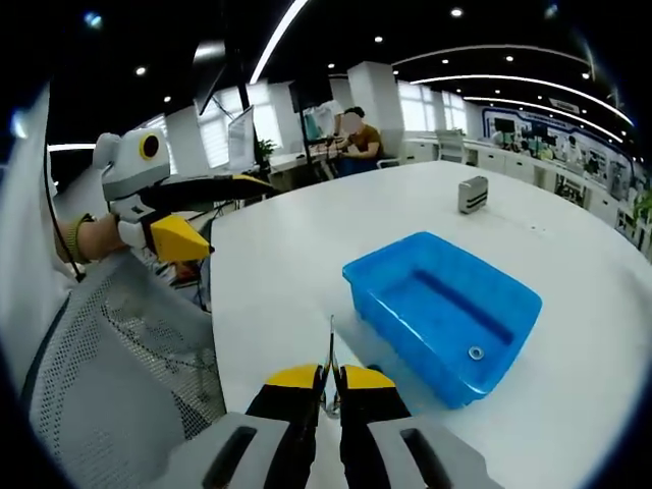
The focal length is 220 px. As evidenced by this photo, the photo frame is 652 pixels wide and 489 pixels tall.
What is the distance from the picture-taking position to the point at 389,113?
3.06 meters

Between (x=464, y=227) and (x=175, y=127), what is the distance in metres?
4.68

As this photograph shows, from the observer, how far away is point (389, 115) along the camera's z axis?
3073mm

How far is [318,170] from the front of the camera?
91.77 inches

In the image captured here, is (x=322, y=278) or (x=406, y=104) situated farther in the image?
(x=406, y=104)

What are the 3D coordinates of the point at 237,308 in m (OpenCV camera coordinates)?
(-0.119, 0.063, 0.258)

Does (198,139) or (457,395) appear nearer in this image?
(457,395)

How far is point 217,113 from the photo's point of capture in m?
2.99

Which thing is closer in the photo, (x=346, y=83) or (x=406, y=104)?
(x=346, y=83)

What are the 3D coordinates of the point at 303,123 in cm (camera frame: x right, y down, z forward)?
(-23.2, -121.9, 163.7)

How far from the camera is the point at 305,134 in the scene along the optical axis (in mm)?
1683

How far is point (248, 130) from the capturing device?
0.64 meters

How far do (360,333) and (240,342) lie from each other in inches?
5.05

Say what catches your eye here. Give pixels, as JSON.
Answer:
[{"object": "tweezers", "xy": [331, 351]}]

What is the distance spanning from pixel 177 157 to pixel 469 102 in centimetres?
831.2

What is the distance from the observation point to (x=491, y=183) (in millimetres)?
572

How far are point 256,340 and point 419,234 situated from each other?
0.719 ft

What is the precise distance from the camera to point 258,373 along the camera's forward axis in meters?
0.17
